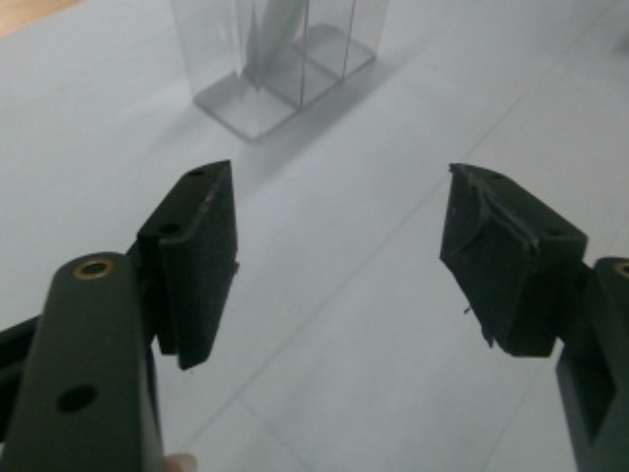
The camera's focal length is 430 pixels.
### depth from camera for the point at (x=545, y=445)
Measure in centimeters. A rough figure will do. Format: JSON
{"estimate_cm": 18}

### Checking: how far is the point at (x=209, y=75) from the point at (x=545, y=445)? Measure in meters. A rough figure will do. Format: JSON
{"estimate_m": 0.26}

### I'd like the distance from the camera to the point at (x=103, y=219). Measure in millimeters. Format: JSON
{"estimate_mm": 222}

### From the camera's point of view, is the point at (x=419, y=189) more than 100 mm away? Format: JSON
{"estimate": true}

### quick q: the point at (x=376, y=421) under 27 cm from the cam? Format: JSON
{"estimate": true}

